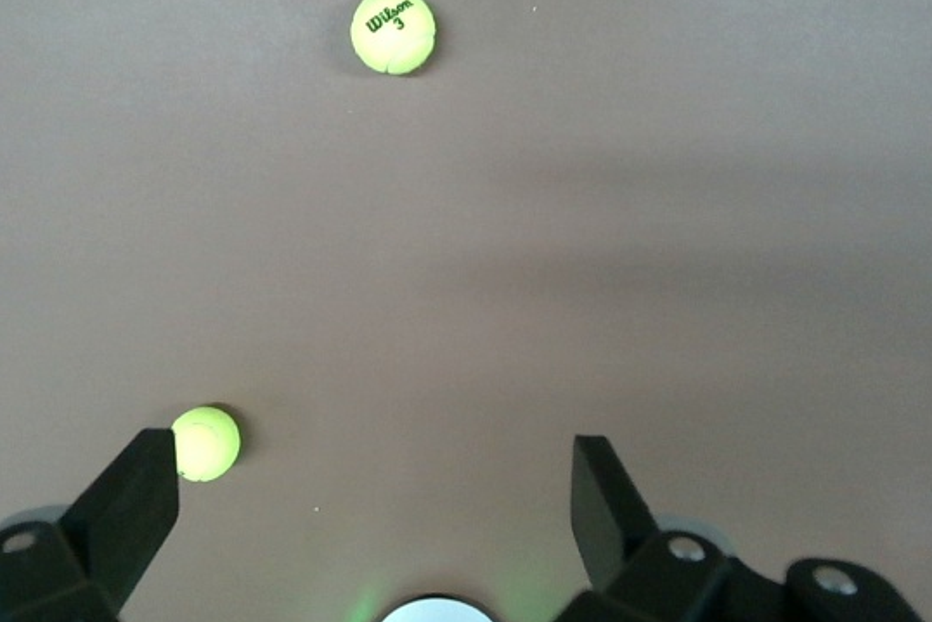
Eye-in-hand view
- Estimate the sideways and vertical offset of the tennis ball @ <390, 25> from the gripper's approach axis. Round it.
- Left 1 cm and up 18 cm.
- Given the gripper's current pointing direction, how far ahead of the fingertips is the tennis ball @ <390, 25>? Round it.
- 38 cm.
